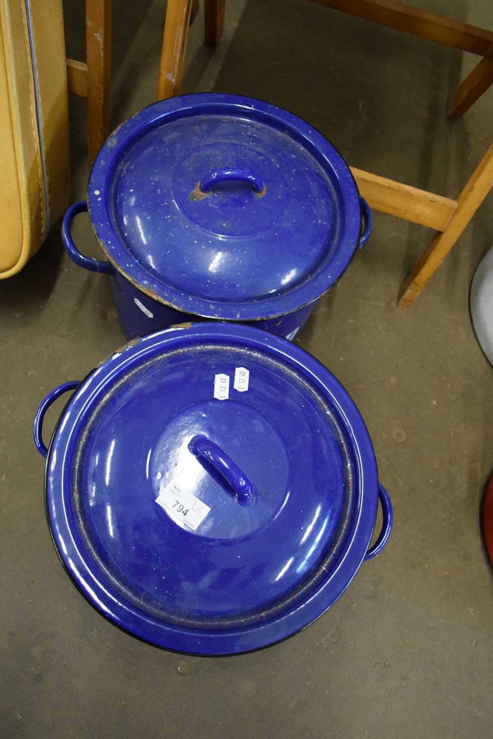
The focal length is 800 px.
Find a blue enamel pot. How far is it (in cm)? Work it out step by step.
Location: (211, 487)
Endpoints: (34, 422), (380, 550)
Size in the image = √((380 - 34)² + (550 - 422)²) = 369 px
True size ≈ 34.7 cm
Depth = focal length · true size / size in the image = 800 · 34.7 / 369 = 75.2 cm
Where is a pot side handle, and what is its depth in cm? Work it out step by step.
Location: (44, 409)
Endpoints: (36, 448), (63, 382)
Size in the image = √((63 - 36)² + (448 - 382)²) = 71 px
True size ≈ 7.4 cm
Depth = focal length · true size / size in the image = 800 · 7.4 / 71 = 83.4 cm
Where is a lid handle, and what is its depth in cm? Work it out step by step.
Location: (225, 468)
Endpoints: (194, 436), (254, 502)
Size in the image = √((254 - 194)² + (502 - 436)²) = 89 px
True size ≈ 8.0 cm
Depth = focal length · true size / size in the image = 800 · 8.0 / 89 = 71.9 cm
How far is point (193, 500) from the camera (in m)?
0.74
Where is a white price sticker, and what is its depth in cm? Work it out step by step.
Location: (183, 505)
Endpoints: (161, 490), (202, 520)
Size in the image = √((202 - 161)² + (520 - 490)²) = 51 px
True size ≈ 4.7 cm
Depth = focal length · true size / size in the image = 800 · 4.7 / 51 = 73.7 cm
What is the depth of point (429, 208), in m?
1.08
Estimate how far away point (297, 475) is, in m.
0.77
